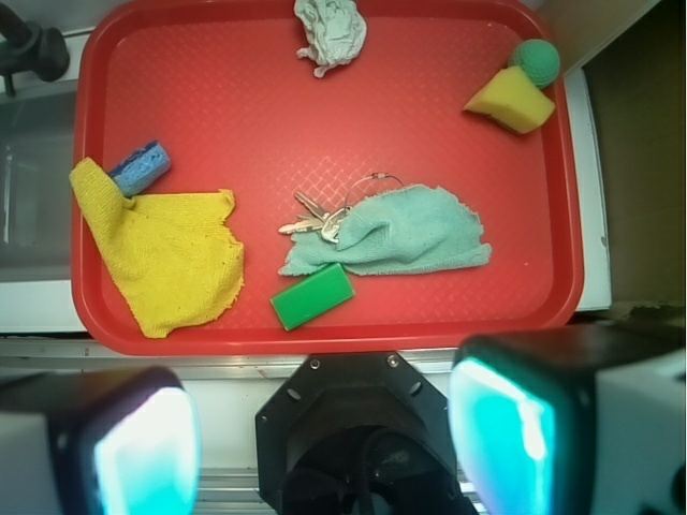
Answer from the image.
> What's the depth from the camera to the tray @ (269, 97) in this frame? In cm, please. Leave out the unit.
30
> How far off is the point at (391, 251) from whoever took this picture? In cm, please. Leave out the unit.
27
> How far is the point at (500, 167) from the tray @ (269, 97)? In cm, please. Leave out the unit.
20
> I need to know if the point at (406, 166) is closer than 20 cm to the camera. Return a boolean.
False
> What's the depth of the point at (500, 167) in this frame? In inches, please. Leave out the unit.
12
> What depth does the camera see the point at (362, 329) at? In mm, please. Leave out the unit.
282
